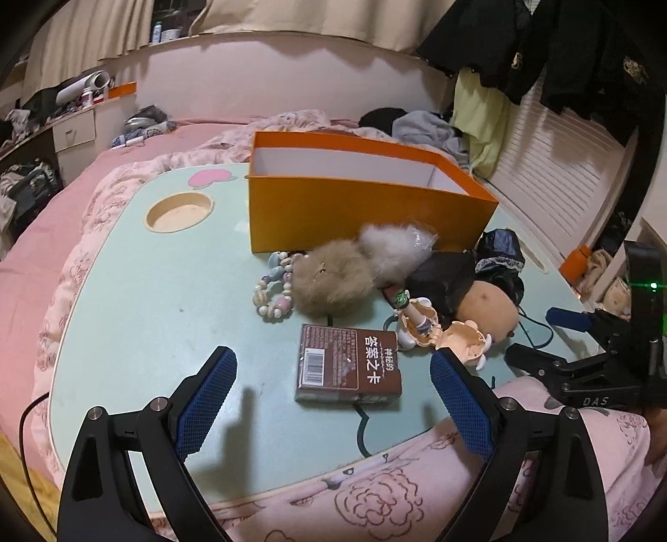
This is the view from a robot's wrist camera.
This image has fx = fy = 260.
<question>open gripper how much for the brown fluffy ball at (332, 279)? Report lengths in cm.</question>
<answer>Probably around 5.5 centimetres.</answer>
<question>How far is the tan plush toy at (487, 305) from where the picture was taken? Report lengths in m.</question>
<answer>The depth is 0.162 metres.</answer>
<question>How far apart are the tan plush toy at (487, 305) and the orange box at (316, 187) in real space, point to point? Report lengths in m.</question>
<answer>Roughly 0.150 metres.</answer>
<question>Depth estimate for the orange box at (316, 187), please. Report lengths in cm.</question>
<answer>That's 16.8 centimetres.</answer>
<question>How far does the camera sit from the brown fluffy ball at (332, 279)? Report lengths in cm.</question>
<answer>About 15.8 centimetres from the camera.</answer>
